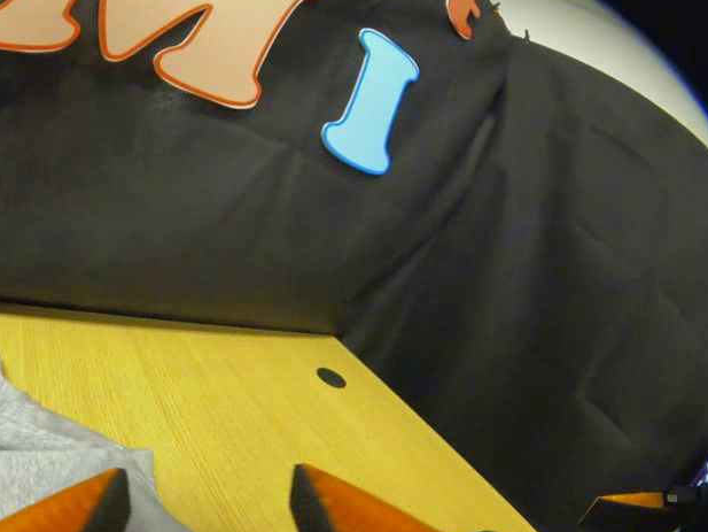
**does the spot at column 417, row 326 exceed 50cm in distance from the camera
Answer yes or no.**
yes

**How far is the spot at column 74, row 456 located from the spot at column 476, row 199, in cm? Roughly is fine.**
71cm

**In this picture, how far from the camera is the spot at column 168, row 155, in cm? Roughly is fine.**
33cm

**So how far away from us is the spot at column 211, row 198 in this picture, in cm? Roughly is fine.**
38cm

